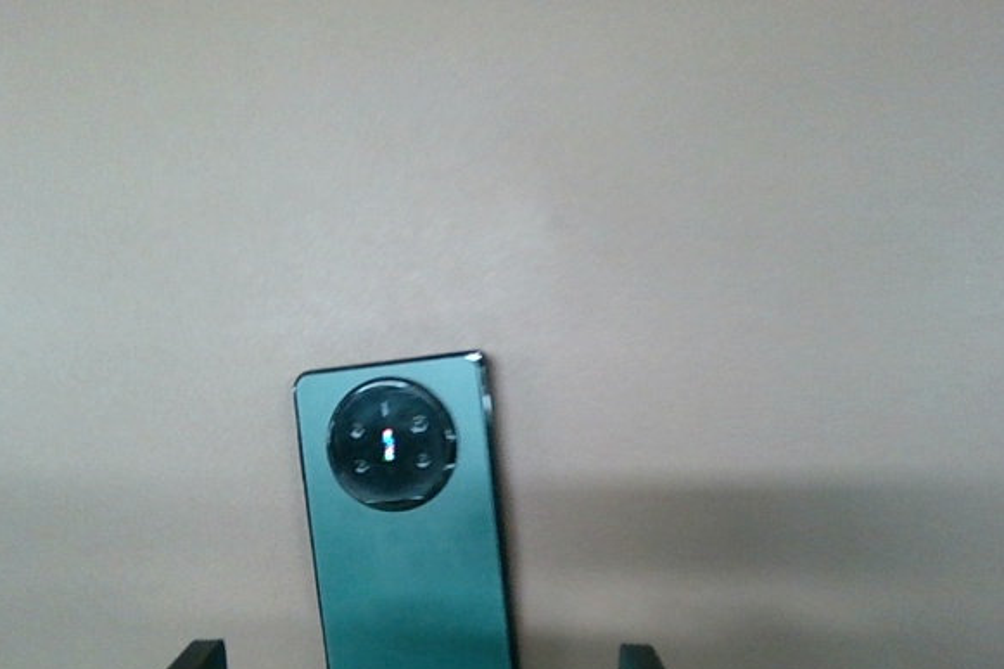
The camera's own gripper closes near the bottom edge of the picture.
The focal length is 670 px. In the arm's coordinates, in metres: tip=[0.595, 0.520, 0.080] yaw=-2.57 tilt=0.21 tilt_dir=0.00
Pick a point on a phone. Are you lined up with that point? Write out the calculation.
Phone: at (396, 457)
Where the gripper would land: (475, 588)
Offset right in the picture ≈ -0.026 m
Offset up in the picture ≈ 0.046 m
Picture right, in the arm's axes = (cos(yaw), sin(yaw)) = (cos(-2.57), sin(-2.57)) = (-0.841, -0.541)
Picture up, in the arm's axes = (-sin(yaw), cos(yaw)) = (0.541, -0.841)
Move = offset right · picture right + offset up · picture up = -0.026 · (-0.841, -0.541) + 0.046 · (0.541, -0.841) = (0.047, -0.025) m
Target = tip + move = (0.595, 0.520) + (0.047, -0.025) = (0.642, 0.495) m
Length of the move = √(0.047² + (-0.025)²) = 0.053 m
Lined up (within 0.02 m)? 0.053 ≥ 0.02, so no
